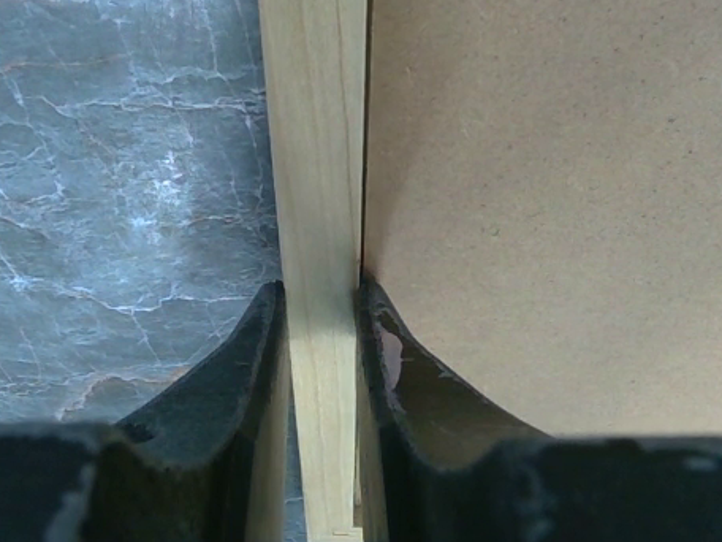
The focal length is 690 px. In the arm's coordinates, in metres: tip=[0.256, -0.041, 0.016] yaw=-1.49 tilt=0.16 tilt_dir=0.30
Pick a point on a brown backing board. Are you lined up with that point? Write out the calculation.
Brown backing board: at (678, 227)
Spot straight below the gripper: (323, 299)
Offset right in the picture ≈ 0.072 m
Offset up in the picture ≈ 0.019 m
Picture right, in the arm's axes = (cos(yaw), sin(yaw)) = (cos(-1.49), sin(-1.49)) = (0.081, -0.997)
Picture up, in the arm's axes = (-sin(yaw), cos(yaw)) = (0.997, 0.081)
Move = offset right × picture right + offset up × picture up = 0.072 × (0.081, -0.997) + 0.019 × (0.997, 0.081) = (0.025, -0.070) m
New position = tip + move = (0.256, -0.041) + (0.025, -0.070) = (0.281, -0.111) m
Distance to move = √(0.025² + (-0.070)²) = 0.074 m
Lined up (within 0.02 m)? 0.074 ≥ 0.02, so no
